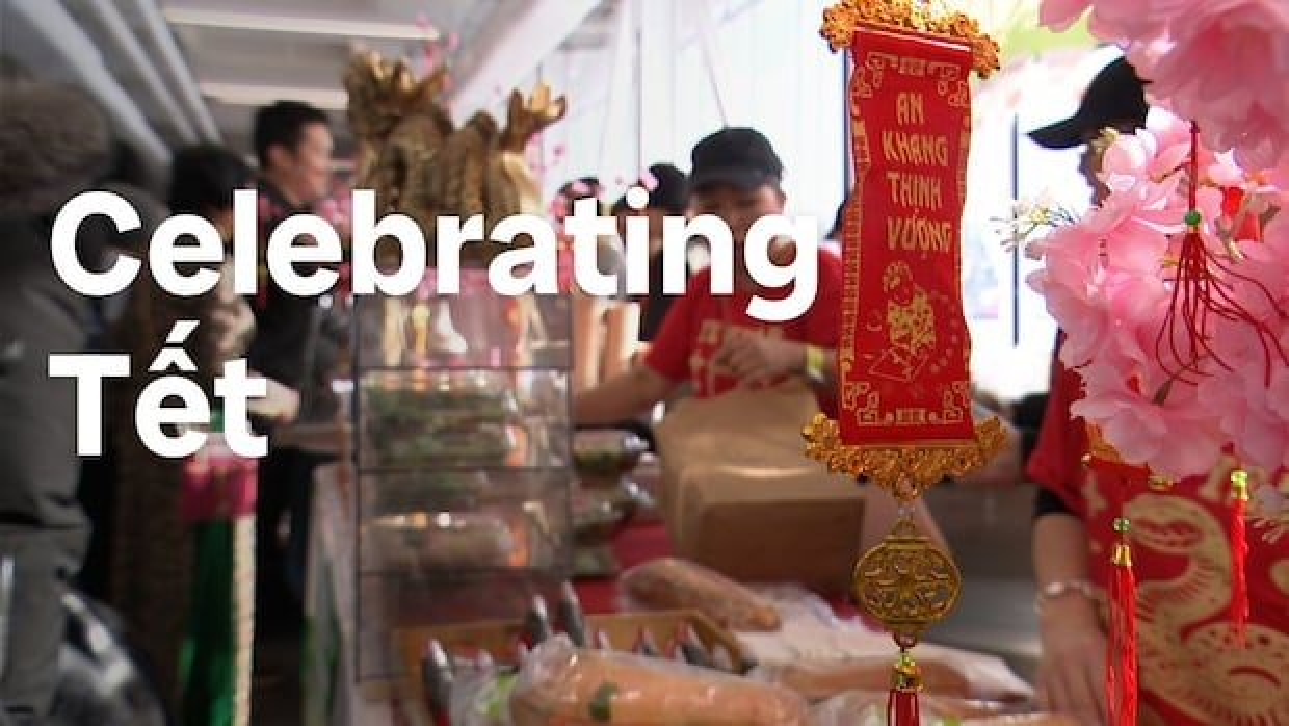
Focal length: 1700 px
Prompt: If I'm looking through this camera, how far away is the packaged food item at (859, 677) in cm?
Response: 164 cm

